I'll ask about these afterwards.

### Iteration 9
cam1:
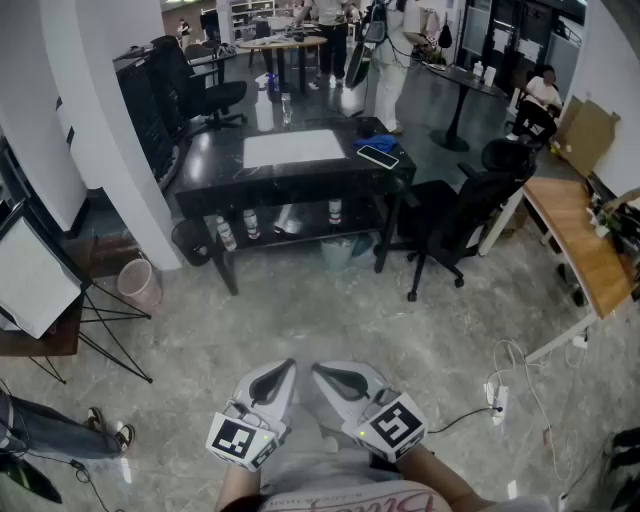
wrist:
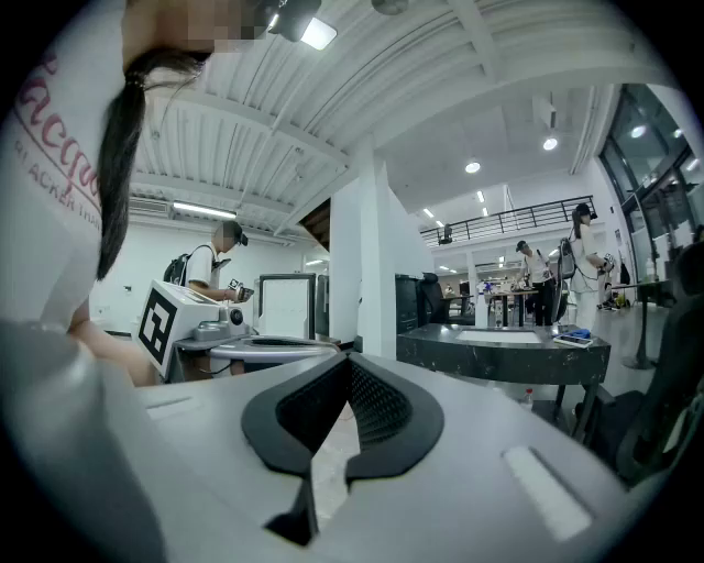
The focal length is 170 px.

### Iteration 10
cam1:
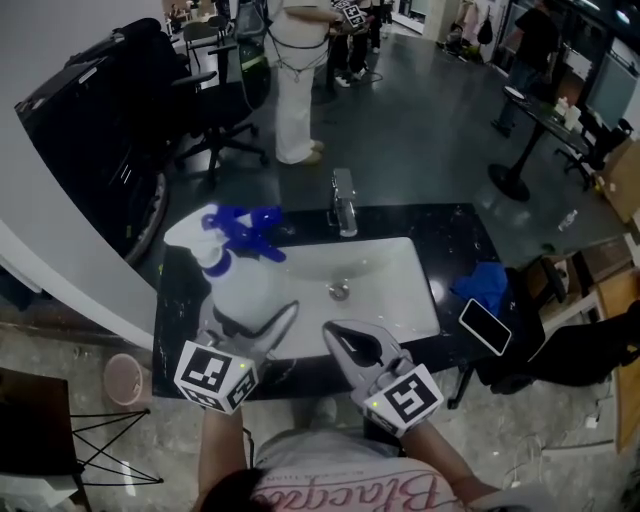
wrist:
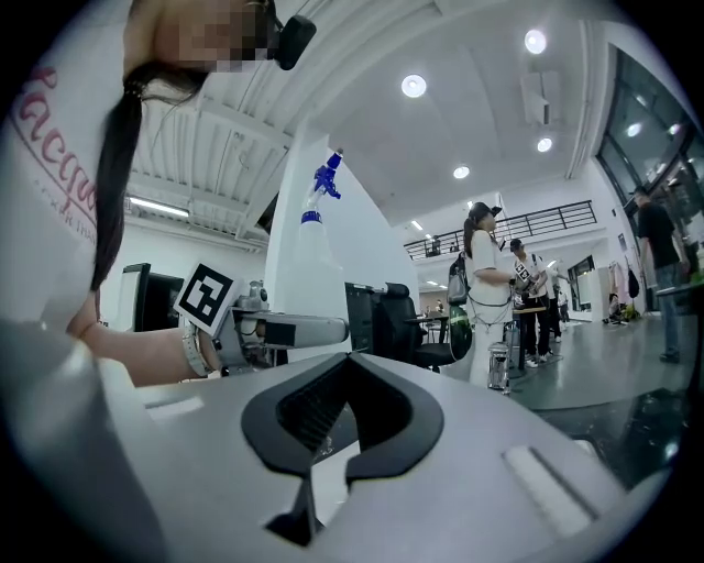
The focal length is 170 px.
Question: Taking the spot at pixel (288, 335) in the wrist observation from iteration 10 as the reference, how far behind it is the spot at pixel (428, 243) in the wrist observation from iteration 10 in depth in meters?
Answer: About 5.93 m further away.

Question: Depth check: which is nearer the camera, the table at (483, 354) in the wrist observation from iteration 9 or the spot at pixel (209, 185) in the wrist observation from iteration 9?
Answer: It looks like the table at (483, 354) in the wrist observation from iteration 9 is nearer.

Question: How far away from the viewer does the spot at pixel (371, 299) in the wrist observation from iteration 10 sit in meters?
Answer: It's about 1.48 m away.

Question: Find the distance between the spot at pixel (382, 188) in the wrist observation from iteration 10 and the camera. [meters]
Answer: Approximately 5.90 m.

